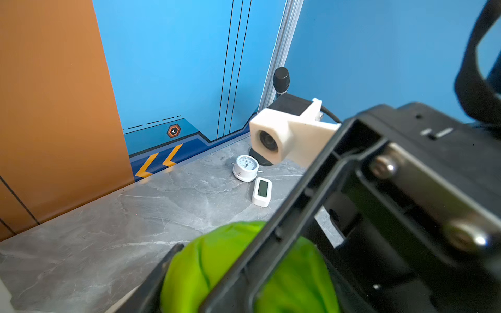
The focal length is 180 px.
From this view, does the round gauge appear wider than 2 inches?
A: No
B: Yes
B
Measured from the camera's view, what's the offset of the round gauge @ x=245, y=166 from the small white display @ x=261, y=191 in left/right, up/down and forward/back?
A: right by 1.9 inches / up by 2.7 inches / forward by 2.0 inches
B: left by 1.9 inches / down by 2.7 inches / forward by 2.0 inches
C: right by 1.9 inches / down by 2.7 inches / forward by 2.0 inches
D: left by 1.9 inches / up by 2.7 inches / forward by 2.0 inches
D
